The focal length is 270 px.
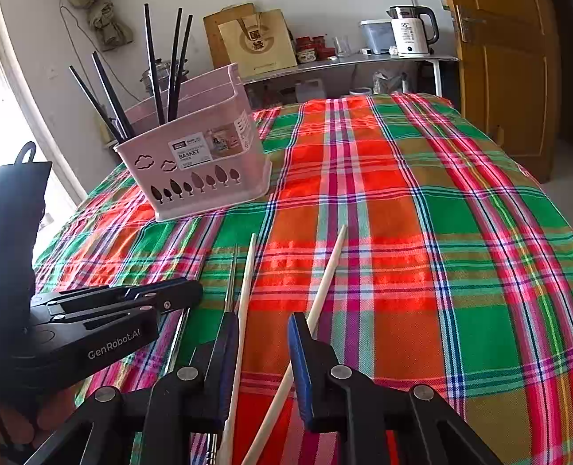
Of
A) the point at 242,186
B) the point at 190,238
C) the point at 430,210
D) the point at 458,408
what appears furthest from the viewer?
the point at 242,186

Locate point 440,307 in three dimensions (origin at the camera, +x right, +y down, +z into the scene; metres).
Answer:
(0.096, 0.044, 0.145)

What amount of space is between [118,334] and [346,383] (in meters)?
0.103

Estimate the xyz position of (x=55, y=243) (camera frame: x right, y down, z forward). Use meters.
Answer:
(-0.428, 0.011, 0.373)

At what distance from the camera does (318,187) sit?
10.58 inches

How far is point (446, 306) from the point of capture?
144 millimetres

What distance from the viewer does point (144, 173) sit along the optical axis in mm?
270

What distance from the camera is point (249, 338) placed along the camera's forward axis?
16.2 centimetres

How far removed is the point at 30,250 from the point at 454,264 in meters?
0.244

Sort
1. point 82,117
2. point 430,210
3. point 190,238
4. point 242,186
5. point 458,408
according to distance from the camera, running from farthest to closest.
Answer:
point 82,117 > point 242,186 > point 190,238 > point 430,210 > point 458,408

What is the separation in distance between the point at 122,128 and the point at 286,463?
35.1 cm

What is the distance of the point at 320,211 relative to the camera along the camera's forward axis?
241 mm

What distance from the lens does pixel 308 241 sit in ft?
0.710

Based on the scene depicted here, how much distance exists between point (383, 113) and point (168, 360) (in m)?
0.458

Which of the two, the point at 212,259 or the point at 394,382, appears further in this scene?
the point at 212,259

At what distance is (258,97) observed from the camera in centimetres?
139.8

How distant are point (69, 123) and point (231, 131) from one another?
141.6 cm

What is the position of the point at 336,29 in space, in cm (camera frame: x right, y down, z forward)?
(30.3, -112.3, 118.0)

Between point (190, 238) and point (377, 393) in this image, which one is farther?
point (190, 238)

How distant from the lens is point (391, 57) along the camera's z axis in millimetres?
936

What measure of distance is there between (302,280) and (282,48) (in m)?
1.300

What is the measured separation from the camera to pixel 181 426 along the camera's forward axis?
0.165 feet

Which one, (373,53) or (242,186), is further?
(373,53)
